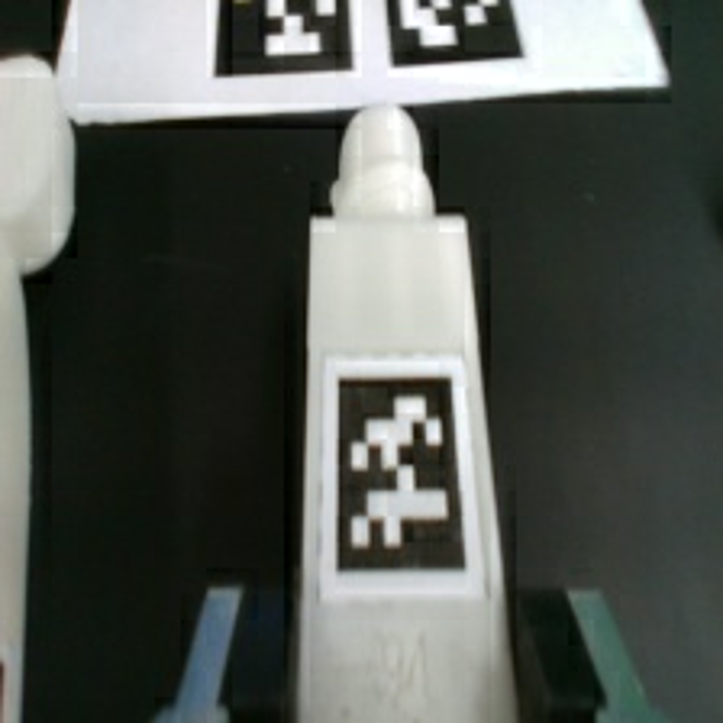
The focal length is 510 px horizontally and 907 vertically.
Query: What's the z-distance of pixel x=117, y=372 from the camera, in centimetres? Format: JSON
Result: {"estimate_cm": 13.6}
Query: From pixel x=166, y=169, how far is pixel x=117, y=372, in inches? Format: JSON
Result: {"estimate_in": 1.7}
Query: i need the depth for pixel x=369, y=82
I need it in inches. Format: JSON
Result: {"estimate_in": 7.0}
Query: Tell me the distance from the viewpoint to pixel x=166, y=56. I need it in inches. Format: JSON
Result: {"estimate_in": 7.0}
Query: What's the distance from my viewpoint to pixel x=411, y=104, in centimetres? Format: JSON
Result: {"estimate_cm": 17.3}
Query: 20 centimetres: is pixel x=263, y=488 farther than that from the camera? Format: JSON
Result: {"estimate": false}
